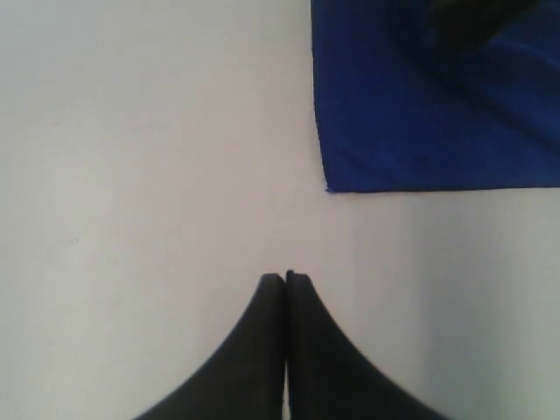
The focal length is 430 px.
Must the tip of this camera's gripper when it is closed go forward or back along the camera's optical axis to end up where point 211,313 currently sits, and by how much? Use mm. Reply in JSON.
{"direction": "forward", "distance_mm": 183}

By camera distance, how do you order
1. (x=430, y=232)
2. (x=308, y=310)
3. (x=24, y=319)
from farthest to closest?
1. (x=430, y=232)
2. (x=24, y=319)
3. (x=308, y=310)

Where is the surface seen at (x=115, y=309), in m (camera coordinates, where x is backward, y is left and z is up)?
(-0.295, 0.111, -0.081)

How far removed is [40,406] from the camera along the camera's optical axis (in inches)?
10.95

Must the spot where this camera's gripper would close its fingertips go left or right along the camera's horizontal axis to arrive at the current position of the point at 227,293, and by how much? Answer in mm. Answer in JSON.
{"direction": "left", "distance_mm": 38}

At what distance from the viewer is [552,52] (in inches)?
13.69

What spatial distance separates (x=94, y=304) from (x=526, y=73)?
365mm

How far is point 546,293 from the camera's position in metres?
0.332

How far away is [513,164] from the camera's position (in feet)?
1.116

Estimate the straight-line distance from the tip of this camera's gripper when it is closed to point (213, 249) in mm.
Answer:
198

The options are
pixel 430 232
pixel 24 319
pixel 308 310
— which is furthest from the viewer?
pixel 430 232

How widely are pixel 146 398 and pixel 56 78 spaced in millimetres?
235

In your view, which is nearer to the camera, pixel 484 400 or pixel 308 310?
pixel 308 310

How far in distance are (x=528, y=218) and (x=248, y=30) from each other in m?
0.266

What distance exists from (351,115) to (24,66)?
0.804ft

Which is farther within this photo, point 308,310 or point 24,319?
point 24,319

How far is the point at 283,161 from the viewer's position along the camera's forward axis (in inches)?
12.99

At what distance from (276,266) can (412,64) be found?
19.4cm

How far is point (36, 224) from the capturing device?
0.300 m

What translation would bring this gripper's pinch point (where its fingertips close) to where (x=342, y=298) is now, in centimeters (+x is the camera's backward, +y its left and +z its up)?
(-19.6, -4.5, -4.7)

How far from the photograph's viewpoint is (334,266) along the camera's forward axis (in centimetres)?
32.0

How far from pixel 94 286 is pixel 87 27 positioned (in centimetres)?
19.3

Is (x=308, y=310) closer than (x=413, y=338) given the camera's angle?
Yes

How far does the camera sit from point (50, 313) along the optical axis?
0.290m

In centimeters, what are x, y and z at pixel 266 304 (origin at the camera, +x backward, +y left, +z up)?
(-9.6, 0.3, -2.5)

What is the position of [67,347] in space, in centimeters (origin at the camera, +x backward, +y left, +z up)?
(-28.7, 13.9, -10.4)

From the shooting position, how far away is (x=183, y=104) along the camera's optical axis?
32.8 cm
